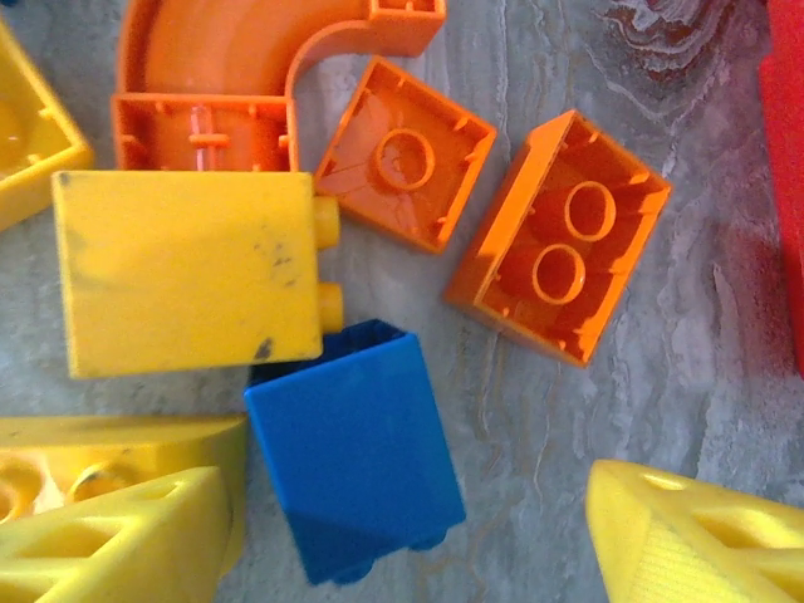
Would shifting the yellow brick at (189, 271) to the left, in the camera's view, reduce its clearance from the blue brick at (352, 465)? No
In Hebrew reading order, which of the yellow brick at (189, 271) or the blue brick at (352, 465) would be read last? The yellow brick
